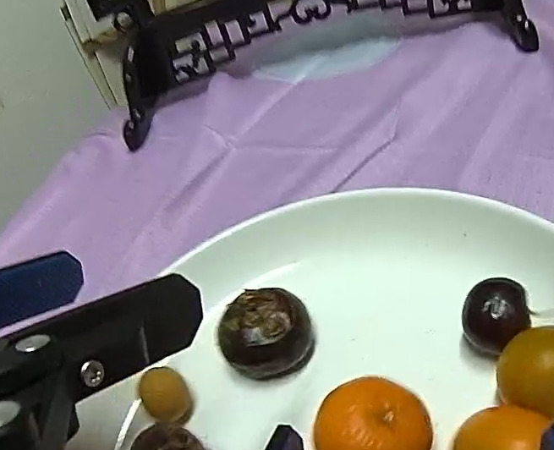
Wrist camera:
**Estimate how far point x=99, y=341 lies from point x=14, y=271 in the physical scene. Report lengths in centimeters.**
7.7 cm.

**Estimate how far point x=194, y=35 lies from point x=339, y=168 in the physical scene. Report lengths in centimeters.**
26.4 cm.

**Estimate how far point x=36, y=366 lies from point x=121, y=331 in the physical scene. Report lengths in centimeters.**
2.5 cm.

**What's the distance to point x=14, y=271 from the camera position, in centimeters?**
15.9 cm.

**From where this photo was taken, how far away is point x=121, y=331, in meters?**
0.108 m.

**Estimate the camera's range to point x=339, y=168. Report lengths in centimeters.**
32.5 cm.

